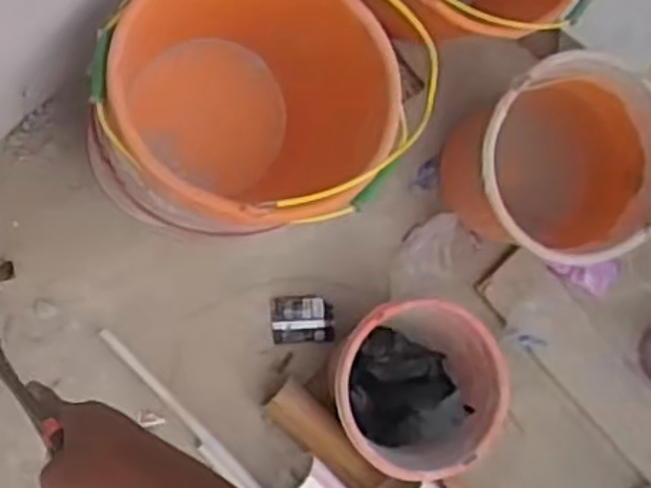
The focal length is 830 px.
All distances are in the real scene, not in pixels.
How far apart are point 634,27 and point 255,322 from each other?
768 mm

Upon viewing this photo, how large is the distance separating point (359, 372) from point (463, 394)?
147 millimetres

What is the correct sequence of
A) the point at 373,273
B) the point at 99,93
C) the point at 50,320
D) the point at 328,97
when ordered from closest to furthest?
the point at 99,93 → the point at 328,97 → the point at 50,320 → the point at 373,273

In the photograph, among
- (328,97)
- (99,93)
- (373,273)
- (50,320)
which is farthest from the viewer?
(373,273)

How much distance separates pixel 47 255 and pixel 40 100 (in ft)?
0.795

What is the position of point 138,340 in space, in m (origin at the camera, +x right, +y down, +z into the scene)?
(-0.292, 0.151, 1.268)

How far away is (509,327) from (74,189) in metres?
0.734

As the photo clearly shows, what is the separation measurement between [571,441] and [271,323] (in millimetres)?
492

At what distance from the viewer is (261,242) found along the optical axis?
4.305ft

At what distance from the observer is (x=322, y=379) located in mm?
1319

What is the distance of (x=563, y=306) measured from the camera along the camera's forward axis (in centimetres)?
159.5

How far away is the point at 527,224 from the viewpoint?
1305mm

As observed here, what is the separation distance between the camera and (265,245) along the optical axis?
4.325ft

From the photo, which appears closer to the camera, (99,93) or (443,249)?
(99,93)

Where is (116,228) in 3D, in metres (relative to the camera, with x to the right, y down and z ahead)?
(-0.328, -0.024, 1.262)

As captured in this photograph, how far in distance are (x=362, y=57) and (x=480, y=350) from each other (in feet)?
1.693

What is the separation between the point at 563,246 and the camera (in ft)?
4.542

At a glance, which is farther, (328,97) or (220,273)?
(220,273)

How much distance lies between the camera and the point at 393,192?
1.404 meters

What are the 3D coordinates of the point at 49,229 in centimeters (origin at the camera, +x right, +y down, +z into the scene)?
(-43.1, -2.2, 123.9)

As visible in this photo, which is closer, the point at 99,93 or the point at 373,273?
the point at 99,93

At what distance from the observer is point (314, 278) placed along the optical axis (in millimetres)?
1364

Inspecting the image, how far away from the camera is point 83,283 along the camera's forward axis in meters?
1.247
